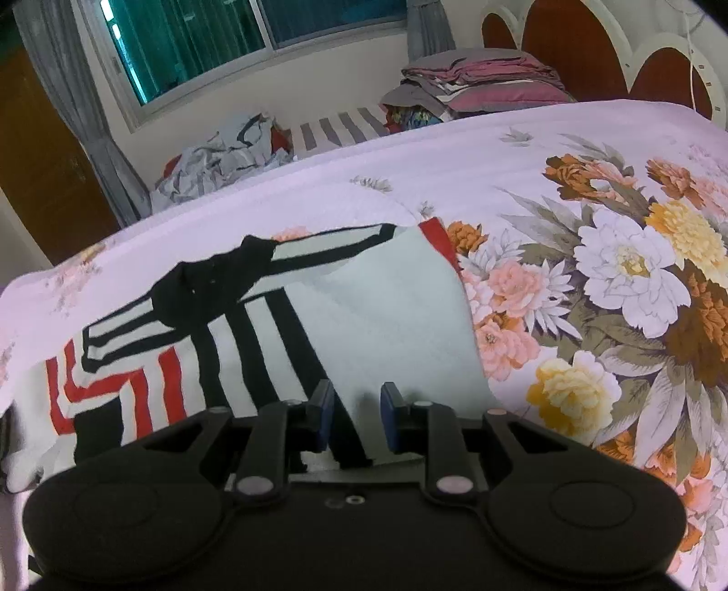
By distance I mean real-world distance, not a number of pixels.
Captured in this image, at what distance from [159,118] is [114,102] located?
338mm

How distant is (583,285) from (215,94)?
1.897 m

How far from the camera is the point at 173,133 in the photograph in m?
1.500

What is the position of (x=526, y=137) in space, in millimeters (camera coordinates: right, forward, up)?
(243, 397, 251)

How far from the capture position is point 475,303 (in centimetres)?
24.7

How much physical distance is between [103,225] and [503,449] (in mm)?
2389

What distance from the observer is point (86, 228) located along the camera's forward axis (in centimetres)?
165.9

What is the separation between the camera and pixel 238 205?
43.8 cm

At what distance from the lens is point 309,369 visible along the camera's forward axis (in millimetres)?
231

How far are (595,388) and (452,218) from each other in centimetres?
20.8

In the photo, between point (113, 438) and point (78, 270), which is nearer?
point (113, 438)

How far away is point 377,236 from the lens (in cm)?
31.1

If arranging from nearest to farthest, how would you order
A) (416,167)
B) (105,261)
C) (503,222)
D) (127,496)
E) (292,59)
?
(127,496)
(503,222)
(416,167)
(105,261)
(292,59)

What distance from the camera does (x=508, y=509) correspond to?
0.046 m

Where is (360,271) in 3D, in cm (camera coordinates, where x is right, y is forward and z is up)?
(0.3, 28.1, 3.3)

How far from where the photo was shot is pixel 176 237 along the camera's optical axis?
432 mm

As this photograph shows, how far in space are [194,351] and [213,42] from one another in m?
1.882

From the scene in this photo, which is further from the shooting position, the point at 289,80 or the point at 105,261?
the point at 289,80

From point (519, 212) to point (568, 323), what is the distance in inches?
5.51

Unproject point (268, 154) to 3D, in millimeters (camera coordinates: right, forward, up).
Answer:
(-365, 1247, 638)

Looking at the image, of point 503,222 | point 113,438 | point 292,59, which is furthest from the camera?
point 292,59

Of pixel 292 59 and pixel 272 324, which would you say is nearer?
pixel 272 324

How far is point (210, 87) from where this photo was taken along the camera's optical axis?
139.7cm
